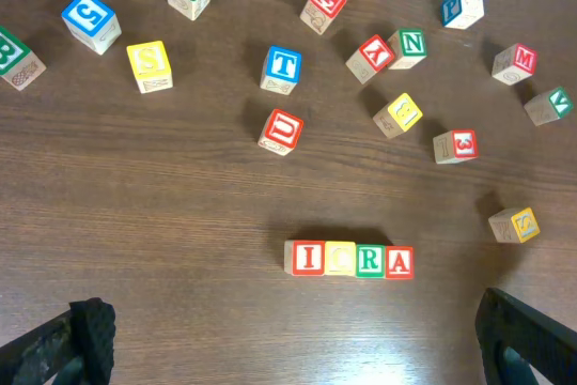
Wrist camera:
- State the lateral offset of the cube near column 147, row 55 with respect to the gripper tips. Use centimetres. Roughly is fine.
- Best guess: 12 cm to the left.
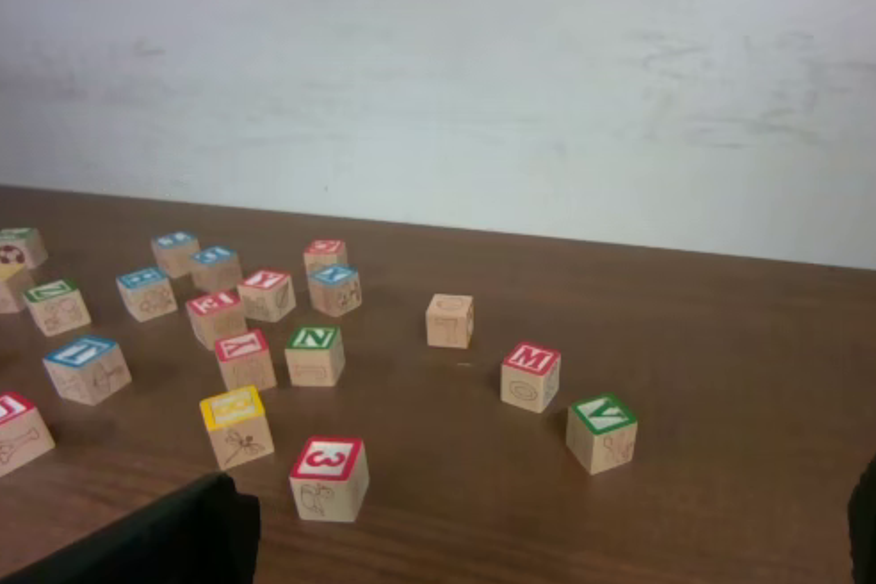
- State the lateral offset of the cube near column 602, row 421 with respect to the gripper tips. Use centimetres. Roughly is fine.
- Best guess: 4 cm to the right.
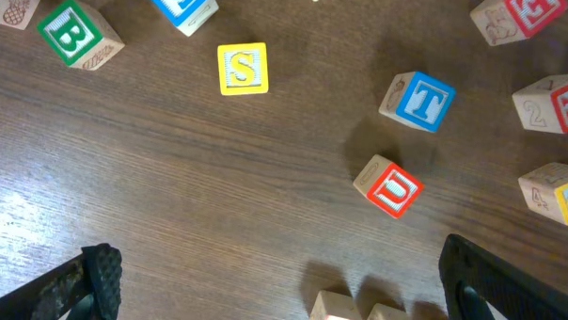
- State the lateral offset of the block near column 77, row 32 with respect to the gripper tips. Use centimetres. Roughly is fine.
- Best guess: 12 cm to the left.
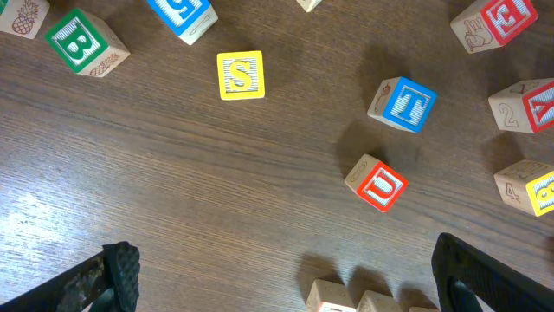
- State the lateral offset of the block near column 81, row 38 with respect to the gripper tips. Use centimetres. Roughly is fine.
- Best guess: 13 cm to the left.
